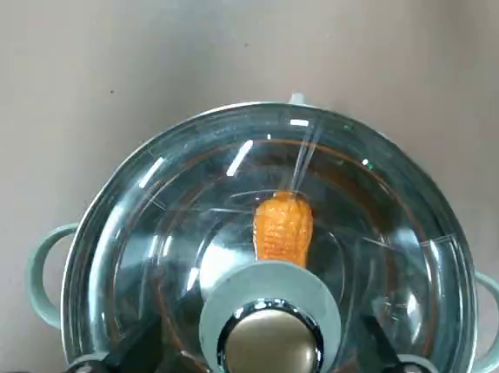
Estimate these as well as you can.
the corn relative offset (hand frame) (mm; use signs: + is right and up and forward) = [+9, +33, +66]
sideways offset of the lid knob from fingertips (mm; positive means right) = +6
